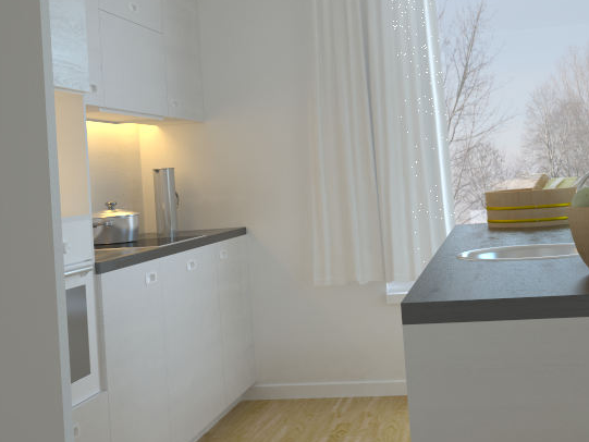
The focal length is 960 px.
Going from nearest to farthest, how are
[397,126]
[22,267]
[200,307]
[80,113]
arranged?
1. [22,267]
2. [80,113]
3. [200,307]
4. [397,126]

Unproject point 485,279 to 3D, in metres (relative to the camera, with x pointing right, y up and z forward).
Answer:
(0.41, -0.12, 2.06)

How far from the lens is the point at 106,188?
4998 millimetres

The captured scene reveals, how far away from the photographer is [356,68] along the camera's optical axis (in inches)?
202

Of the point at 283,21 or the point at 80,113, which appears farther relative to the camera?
the point at 283,21

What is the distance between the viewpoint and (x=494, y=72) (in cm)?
515

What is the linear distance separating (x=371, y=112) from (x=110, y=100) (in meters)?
1.61

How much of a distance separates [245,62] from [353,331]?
1.59 metres

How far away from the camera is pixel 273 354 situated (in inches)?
212

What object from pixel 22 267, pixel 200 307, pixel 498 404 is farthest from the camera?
pixel 200 307

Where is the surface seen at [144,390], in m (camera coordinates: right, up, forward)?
(-0.57, -0.64, 3.79)

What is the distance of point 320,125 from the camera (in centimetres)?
521

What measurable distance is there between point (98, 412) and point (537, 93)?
9.66ft

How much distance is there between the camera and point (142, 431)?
3.75 m

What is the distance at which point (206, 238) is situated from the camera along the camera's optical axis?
15.3ft

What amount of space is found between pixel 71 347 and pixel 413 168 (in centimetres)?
240

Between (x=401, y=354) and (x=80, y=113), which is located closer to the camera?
(x=80, y=113)

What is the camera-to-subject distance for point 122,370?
11.8 ft

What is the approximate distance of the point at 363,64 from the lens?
5.12 metres

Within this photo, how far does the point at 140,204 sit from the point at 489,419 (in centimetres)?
392

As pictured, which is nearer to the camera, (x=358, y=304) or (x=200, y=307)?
(x=200, y=307)

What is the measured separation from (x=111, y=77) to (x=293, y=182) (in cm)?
148

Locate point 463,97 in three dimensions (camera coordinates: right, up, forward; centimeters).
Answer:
(92, 67, 519)
